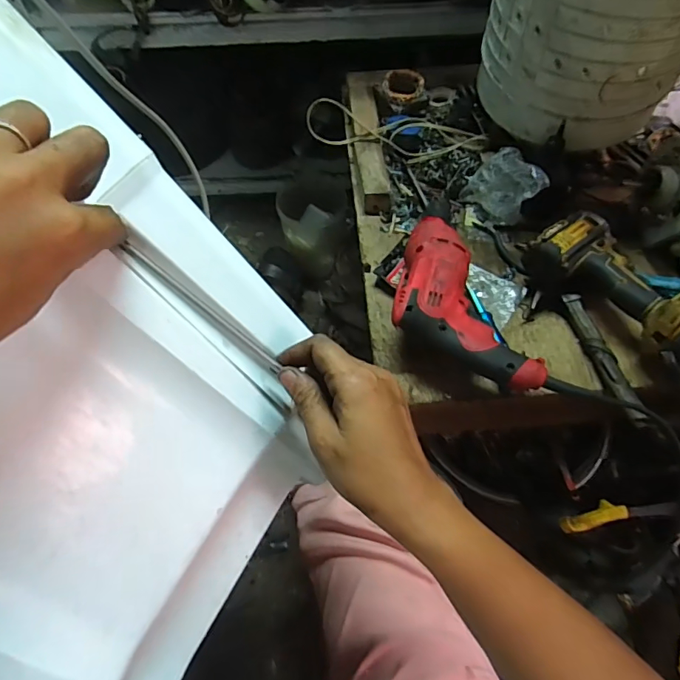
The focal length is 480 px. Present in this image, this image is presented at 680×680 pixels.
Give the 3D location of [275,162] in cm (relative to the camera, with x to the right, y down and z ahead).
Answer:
(-15.7, -43.1, 117.5)

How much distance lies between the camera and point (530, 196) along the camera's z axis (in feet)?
2.06

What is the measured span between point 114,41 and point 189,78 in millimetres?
267

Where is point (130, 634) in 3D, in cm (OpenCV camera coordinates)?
(-12.0, 16.9, 27.7)

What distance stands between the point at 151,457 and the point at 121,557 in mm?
57

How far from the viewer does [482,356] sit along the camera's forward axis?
20.02 inches

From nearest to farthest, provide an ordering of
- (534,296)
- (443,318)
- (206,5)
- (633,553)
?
(443,318), (534,296), (633,553), (206,5)

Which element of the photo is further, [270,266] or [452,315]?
[270,266]

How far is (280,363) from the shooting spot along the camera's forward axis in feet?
1.06

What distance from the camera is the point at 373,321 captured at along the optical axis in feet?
2.01

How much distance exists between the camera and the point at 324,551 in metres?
0.59

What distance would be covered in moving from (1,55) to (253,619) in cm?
79.8

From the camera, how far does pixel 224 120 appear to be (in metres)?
1.12

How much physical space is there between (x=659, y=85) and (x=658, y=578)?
609 millimetres

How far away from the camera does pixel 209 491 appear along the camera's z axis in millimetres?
315

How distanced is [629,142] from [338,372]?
28.46 inches

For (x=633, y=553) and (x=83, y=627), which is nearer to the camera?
(x=83, y=627)

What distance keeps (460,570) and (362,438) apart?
3.69 inches

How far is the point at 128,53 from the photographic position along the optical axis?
0.83 metres

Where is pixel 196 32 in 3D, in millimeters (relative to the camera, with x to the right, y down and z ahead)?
(-246, -528, 829)

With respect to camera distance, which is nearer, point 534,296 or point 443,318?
point 443,318

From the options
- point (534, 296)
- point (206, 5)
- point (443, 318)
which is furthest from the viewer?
point (206, 5)

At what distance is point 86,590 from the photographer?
0.866 ft
